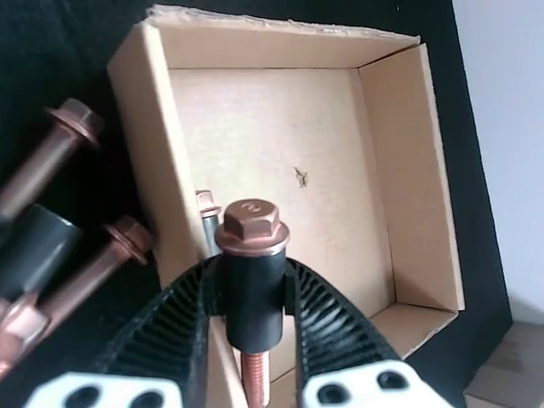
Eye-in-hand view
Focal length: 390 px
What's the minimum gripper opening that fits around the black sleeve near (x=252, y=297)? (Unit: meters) That'd be about 0.021m.
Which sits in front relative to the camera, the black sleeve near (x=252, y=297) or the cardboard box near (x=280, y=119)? The black sleeve is closer.
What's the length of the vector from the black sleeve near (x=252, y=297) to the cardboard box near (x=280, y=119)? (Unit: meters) That's roughly 0.136m.
